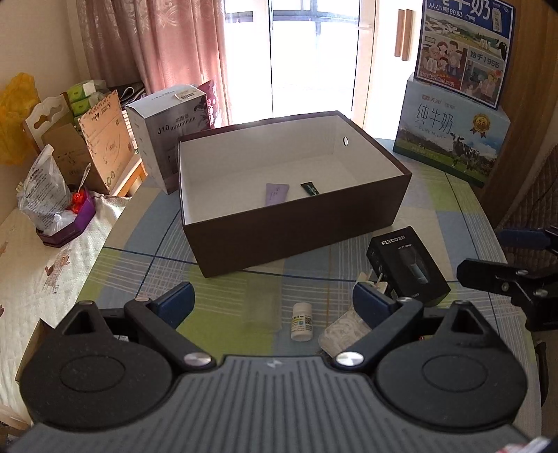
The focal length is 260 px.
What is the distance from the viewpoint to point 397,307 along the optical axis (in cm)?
9.4

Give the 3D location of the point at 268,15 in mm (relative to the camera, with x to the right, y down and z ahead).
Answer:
(-35, -1249, 1206)

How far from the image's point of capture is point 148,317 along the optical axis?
0.260 ft

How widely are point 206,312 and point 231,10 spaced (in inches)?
65.70

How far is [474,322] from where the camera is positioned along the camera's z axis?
0.219 feet

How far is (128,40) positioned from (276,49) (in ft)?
3.173

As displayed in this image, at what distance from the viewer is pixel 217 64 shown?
1.277m

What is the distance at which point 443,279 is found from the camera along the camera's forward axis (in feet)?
1.026

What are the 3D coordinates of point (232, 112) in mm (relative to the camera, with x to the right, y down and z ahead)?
(-255, -677, 1501)

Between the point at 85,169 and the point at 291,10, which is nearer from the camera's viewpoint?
the point at 85,169

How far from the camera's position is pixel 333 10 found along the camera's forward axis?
1167 millimetres

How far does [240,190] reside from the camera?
0.518 metres

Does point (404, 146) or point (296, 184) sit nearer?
point (296, 184)

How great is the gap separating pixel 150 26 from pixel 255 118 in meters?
0.984

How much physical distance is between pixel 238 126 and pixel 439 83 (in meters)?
0.484

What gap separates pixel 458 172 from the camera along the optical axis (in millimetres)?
535

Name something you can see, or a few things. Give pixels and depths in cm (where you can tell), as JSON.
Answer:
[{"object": "humidifier box", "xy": [164, 139], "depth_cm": 44.2}, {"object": "bright window", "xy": [314, 59]}, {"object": "blue poster box", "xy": [467, 49]}, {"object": "milk carton box", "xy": [450, 136], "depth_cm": 49.5}, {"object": "plastic bag", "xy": [45, 195]}, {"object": "yellow bag", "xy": [14, 115]}]

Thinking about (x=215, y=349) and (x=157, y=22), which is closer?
(x=215, y=349)
